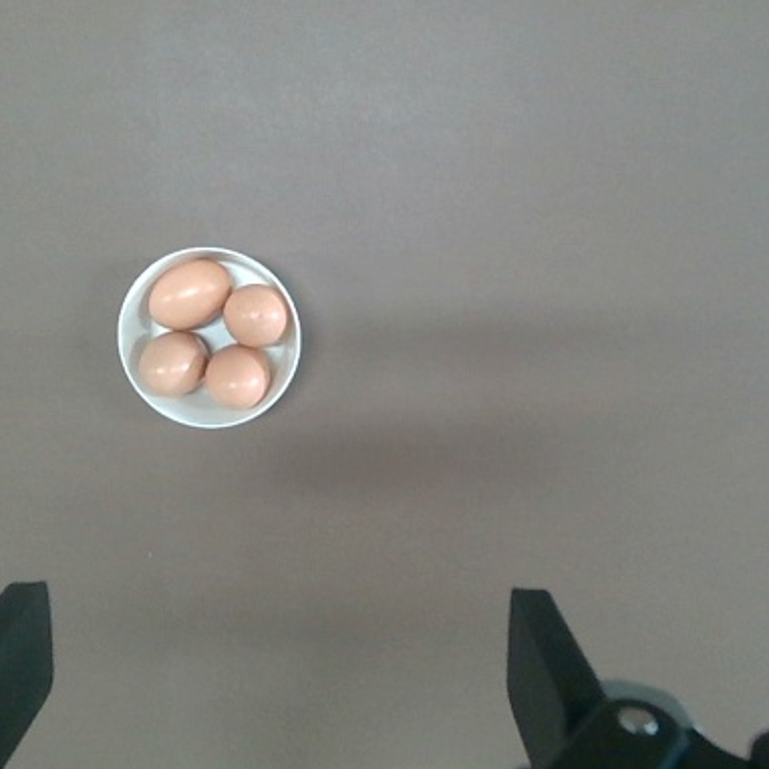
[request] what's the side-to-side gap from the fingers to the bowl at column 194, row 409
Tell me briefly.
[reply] Around 8.2 cm to the left.
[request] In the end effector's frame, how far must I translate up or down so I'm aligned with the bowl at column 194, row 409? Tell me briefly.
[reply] Move 4.0 cm down.
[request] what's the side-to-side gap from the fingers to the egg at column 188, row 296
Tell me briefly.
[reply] Around 8.4 cm to the left.
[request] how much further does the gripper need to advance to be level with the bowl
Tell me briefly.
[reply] Approximately 35.5 cm.
